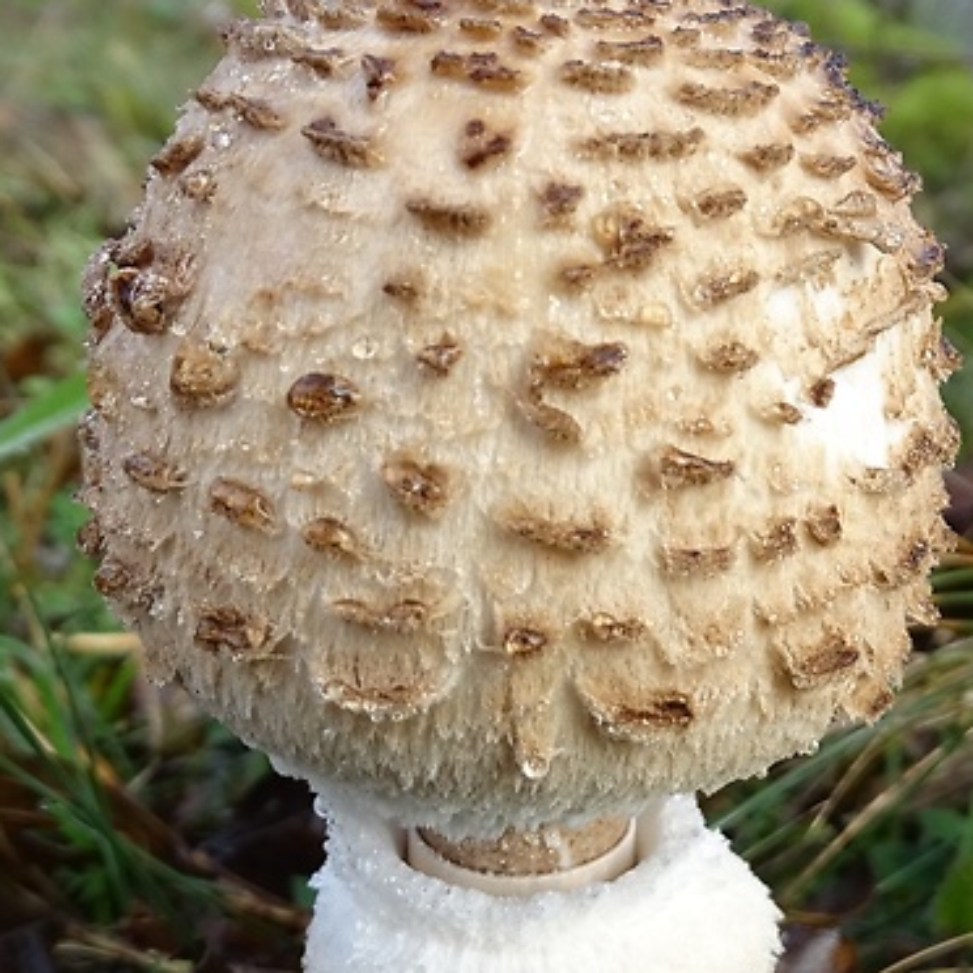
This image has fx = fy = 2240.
- spatial distance the white ring on stem seen at 529,950 to the parasol mushroom seen at 516,561: 3.7 cm
